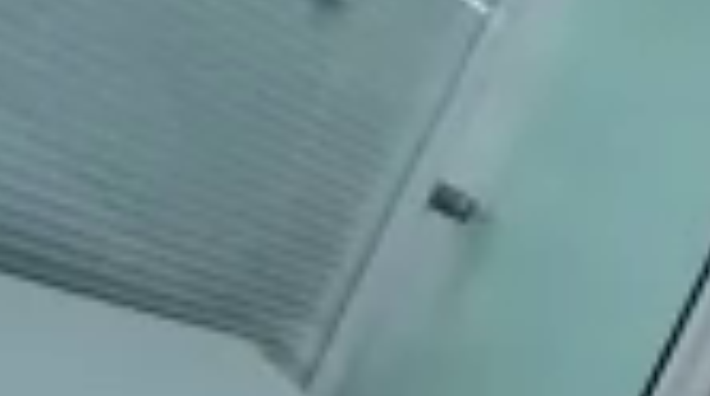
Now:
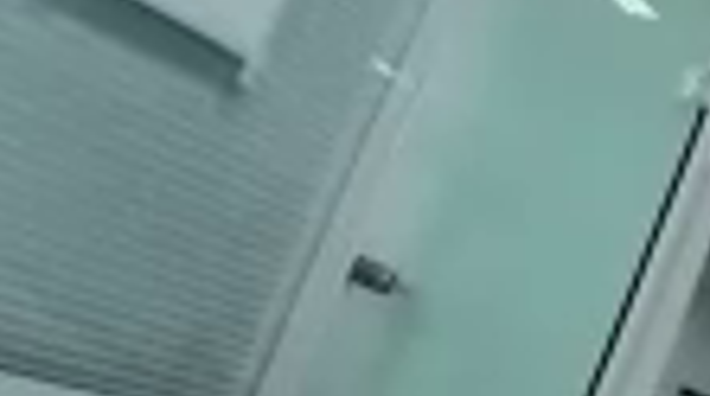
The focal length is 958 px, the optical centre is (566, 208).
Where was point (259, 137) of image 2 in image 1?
[352, 50]
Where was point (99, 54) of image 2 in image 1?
out of view
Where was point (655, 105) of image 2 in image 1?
out of view
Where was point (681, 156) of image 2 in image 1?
out of view
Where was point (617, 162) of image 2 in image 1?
out of view
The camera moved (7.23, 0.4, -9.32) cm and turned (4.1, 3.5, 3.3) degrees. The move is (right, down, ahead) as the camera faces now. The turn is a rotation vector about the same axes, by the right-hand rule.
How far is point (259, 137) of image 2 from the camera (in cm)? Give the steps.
In image 1: (352, 50)
Lens distortion: too large to triangulate
Estimated depth ≈ 139.5 cm
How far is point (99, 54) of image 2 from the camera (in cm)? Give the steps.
In image 1: out of view, so can't triangulate
Estimated depth ≈ 117.8 cm
